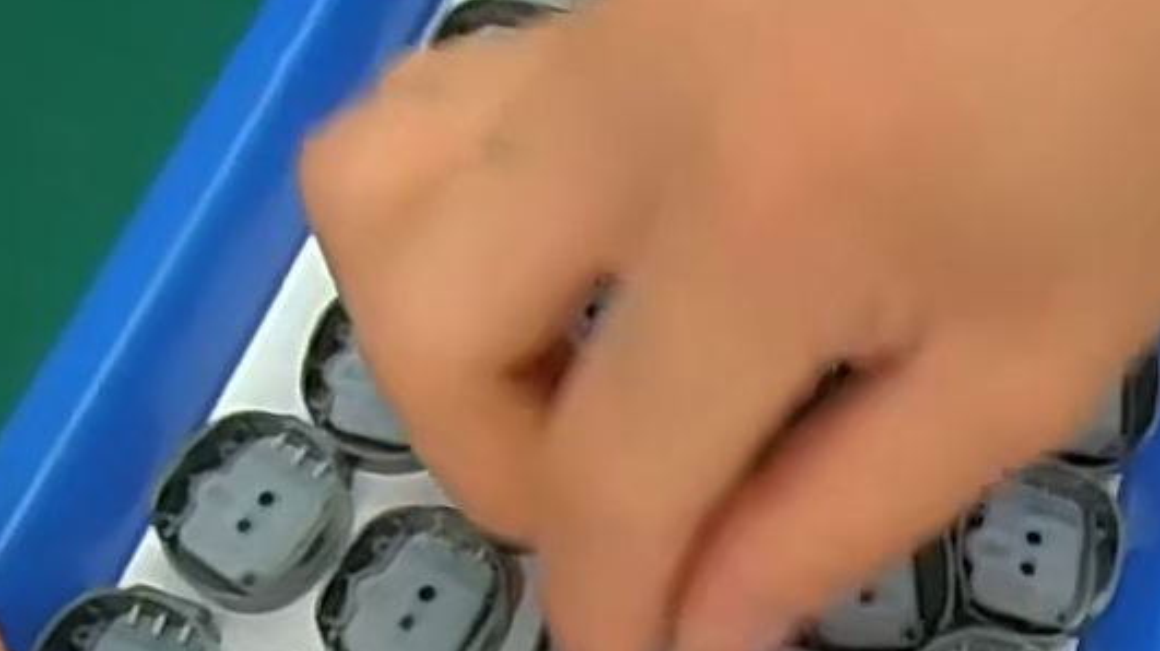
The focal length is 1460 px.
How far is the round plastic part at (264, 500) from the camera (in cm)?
22.0
